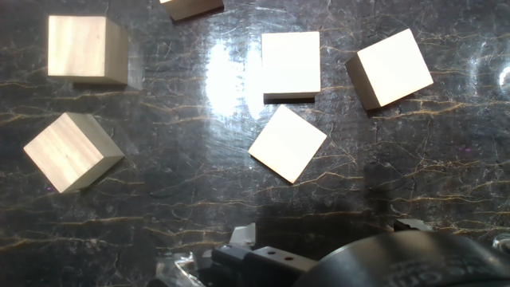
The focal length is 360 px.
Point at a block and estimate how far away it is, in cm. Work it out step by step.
Location: (73, 151)
Edges: (45, 175), (101, 128)
Size in pixels = √((101 − 45)² + (175 − 128)²) = 73 px
Physical size ≈ 7.5 cm
Depth = focal length × physical size ÷ size in pixels = 360 × 7.5 ÷ 73 = 37.0 cm
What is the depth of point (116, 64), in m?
0.393
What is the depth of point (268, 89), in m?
0.367
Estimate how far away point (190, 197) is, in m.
0.426
